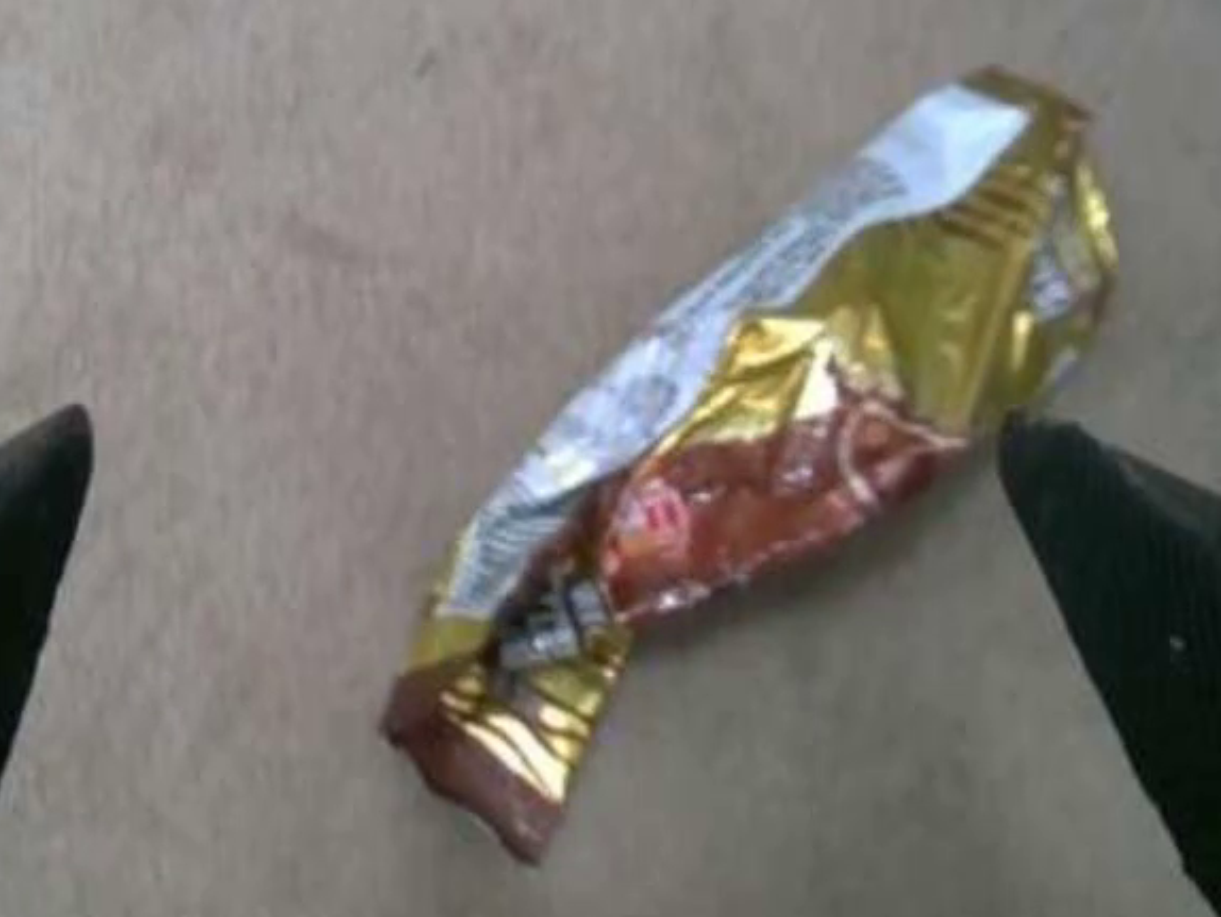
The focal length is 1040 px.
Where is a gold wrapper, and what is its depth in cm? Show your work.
Position in the image: (764, 452)
Edge pixels: (409, 757), (1085, 144)
Size in the image = sqrt((1085 - 409)**2 + (757 - 144)**2) = 913 px
Real size ~ 21.3 cm
Distance from the camera = focal length * real size / size in the image = 1040 * 21.3 / 913 = 24.3 cm
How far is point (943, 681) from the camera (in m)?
0.254
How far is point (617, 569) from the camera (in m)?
0.249
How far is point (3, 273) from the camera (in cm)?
28.0
